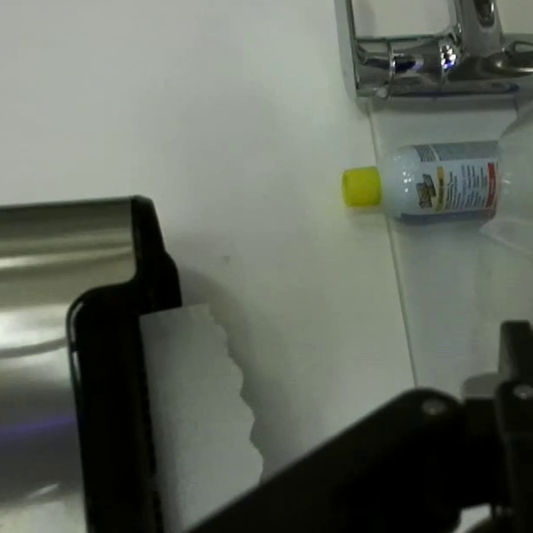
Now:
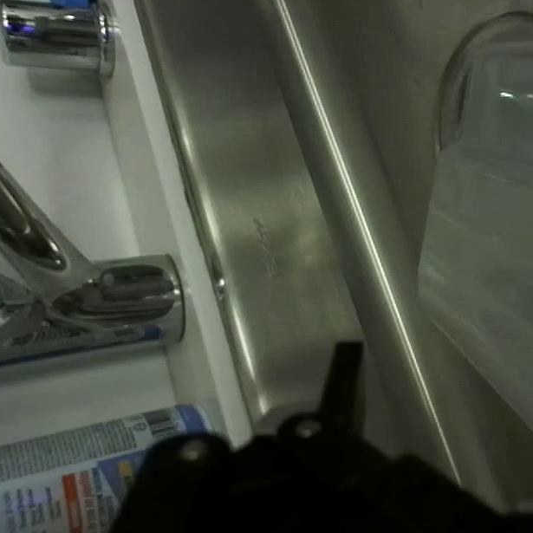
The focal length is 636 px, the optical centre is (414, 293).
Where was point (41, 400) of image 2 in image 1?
[450, 126]
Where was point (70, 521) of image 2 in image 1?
[489, 190]
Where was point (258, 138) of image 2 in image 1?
out of view
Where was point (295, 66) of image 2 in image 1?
out of view
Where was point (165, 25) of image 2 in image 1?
out of view
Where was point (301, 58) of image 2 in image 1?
out of view
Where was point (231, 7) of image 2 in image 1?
out of view
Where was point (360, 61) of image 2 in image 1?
out of view
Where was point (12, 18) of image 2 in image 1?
out of view
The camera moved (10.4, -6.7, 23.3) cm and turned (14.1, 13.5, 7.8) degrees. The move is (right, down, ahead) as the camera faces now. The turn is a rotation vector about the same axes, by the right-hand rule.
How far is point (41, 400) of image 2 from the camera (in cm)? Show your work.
In image 1: (450, 126)
Lens distortion: small
With the camera's turn undone = (450, 126) rotated by (-14.1, -13.5, -7.8) degrees = (288, 292)
Disparity in x = 288 - 41 = 247 px
Pixels from centre = 288 - 414 = -126 px
Depth = (focal length * move right - pixels from centre * move ahead) / disparity = (636 * 10.4 - (-126) * 23.3) / 247 = (6614.4 - (-2935.8)) / 247 = 9550.2 / 247 = 38.7 cm
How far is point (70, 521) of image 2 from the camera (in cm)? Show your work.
In image 1: (489, 190)
Lens distortion: small
With the camera's turn undone = (489, 190) rotated by (-14.1, -13.5, -7.8) degrees = (334, 349)
Disparity in x = 334 - 70 = 264 px
Pixels from centre = 334 - 414 = -80 px
Depth = (focal length * move right - pixels from centre * move ahead) / disparity = (636 * 10.4 - (-80) * 23.3) / 264 = (6614.4 - (-1864)) / 264 = 8478.4 / 264 = 32.1 cm
